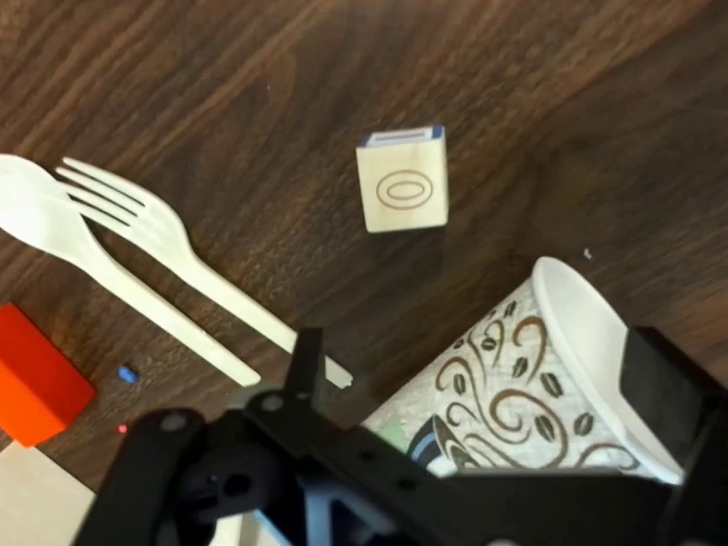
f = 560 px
Along the viewing direction, how far away is the red block at pixel (13, 375)? Measure in millimeters.
Answer:
252 millimeters
Check whether the distance from the camera to the spot at pixel (651, 86) is below 400 millimeters.
Answer:
Yes
If I'm looking through this camera, how far away is the pale spoon at pixel (111, 274)? Measure in millimeters.
Answer:
247 millimeters
Give the depth of the spot at pixel (480, 496) relative to the camera. Measure in millimeters.
Answer:
88 millimeters
depth check: the spot at pixel (409, 187) vs the spot at pixel (158, 457), which is farther
Answer:
The spot at pixel (409, 187)
Figure out whether the cream white block at pixel (403, 190) or the spot at pixel (340, 334) is nearer the camera.
Answer:
The cream white block at pixel (403, 190)
How far from the camera would you say the spot at pixel (330, 133) is? Measure in millimeters.
Answer:
217 millimeters
